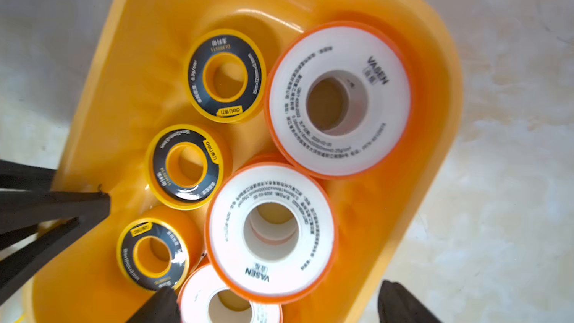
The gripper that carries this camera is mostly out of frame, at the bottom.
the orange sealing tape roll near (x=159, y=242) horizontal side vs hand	left
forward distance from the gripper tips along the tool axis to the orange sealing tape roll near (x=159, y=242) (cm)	8
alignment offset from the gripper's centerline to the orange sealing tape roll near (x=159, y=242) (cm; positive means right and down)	[-9, 5]
